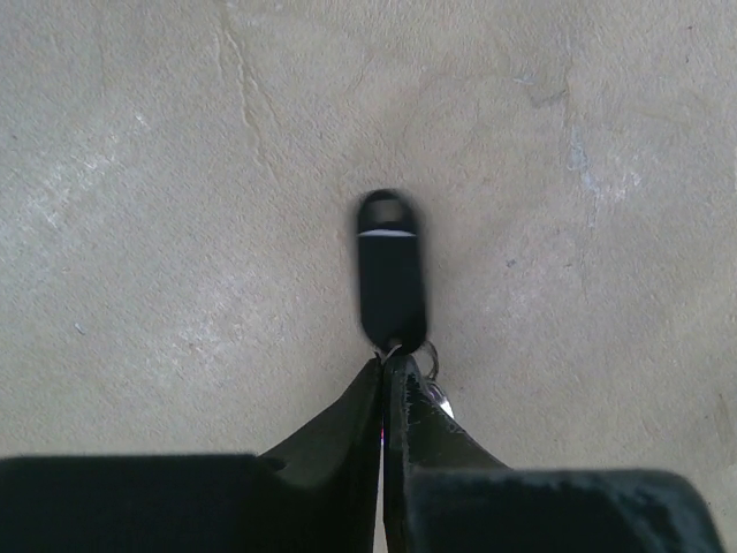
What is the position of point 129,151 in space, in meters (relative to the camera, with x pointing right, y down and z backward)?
(-0.063, -0.033, -0.138)

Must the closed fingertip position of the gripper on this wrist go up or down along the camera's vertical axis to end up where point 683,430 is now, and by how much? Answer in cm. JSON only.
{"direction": "down", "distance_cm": 2.8}

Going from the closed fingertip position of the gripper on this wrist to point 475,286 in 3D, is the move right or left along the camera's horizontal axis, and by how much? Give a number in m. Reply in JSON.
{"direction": "right", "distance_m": 0.025}

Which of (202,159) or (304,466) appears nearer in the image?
(304,466)

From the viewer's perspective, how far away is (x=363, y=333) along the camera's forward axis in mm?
149

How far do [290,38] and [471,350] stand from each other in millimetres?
102

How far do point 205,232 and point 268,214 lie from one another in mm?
18

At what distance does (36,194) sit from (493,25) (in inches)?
5.14

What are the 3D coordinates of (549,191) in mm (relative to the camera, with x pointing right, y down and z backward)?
(54, -25, -142)

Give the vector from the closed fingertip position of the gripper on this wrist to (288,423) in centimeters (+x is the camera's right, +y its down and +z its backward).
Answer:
(-3.2, 2.0, -0.7)

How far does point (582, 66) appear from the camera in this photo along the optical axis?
135mm

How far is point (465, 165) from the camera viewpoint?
0.14m

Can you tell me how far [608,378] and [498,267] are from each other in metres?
0.05

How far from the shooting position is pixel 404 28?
13.2 cm

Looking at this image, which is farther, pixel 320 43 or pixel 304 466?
pixel 320 43

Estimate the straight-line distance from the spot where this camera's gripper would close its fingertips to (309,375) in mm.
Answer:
25

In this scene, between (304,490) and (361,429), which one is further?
(361,429)

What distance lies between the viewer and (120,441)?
154 millimetres

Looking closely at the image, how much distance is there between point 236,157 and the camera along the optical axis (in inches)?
5.45

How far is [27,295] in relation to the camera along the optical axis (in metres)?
0.14

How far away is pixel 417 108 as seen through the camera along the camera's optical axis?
0.14 m

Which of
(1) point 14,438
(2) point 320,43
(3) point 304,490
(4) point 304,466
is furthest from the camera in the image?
(1) point 14,438

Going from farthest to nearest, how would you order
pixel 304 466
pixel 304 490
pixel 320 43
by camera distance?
1. pixel 320 43
2. pixel 304 466
3. pixel 304 490

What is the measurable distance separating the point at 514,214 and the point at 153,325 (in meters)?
0.11

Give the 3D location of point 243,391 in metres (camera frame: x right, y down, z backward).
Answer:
(-0.037, 0.034, -0.152)

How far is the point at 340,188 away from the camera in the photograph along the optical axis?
0.462ft

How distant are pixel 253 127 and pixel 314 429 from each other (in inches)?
3.33
